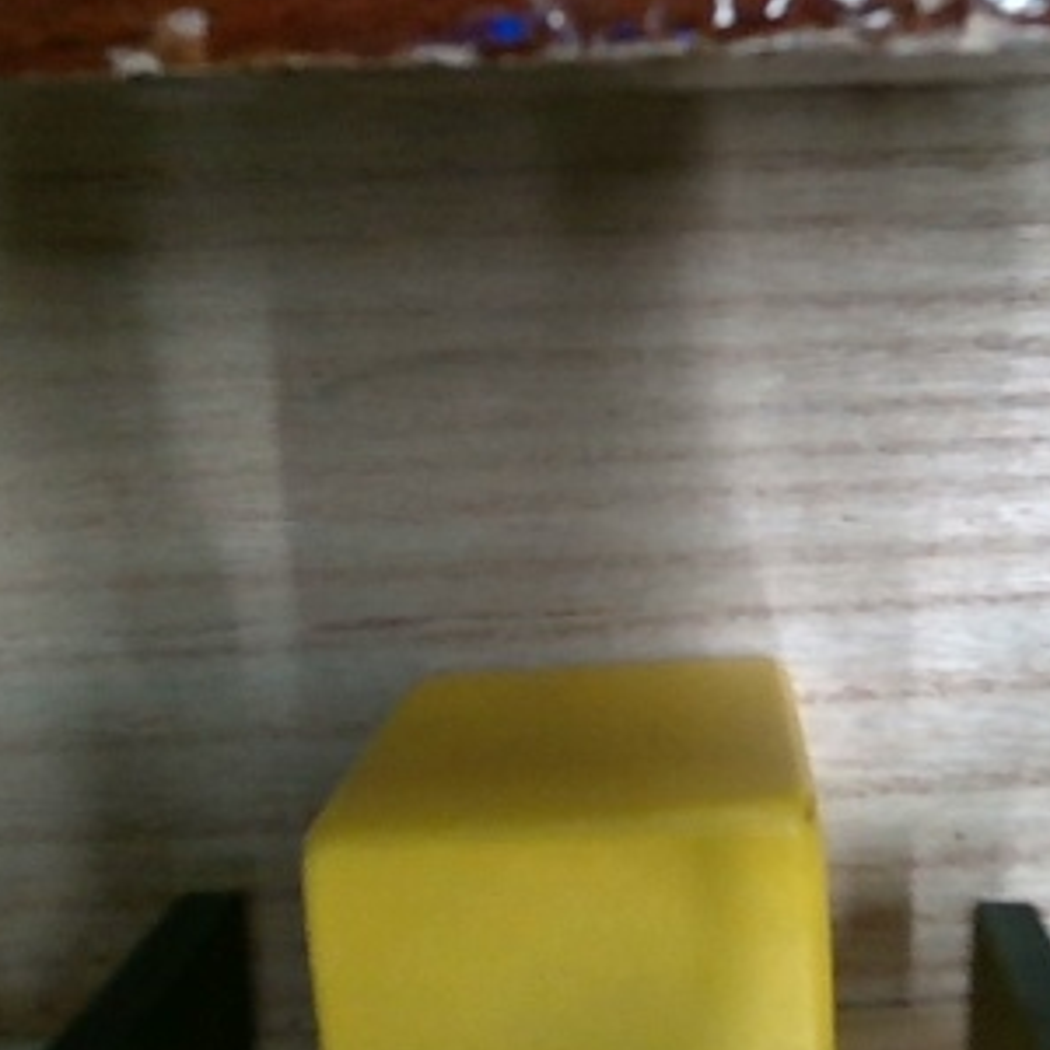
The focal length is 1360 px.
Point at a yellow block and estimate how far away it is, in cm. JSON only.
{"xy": [568, 869], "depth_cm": 12.5}
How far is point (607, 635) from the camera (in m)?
0.17
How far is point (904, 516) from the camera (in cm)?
16.9
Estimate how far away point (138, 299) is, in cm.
16.5
